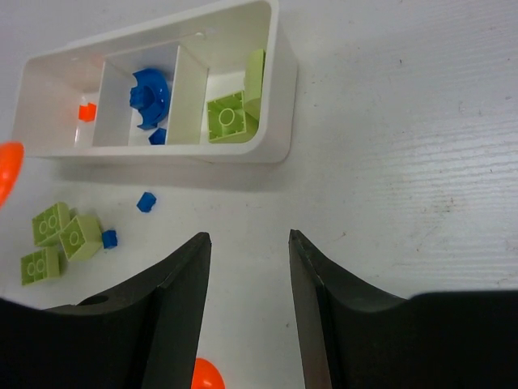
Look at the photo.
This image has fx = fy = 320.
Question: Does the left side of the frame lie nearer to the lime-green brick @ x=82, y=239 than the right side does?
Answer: yes

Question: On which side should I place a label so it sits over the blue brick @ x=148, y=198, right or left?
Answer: left

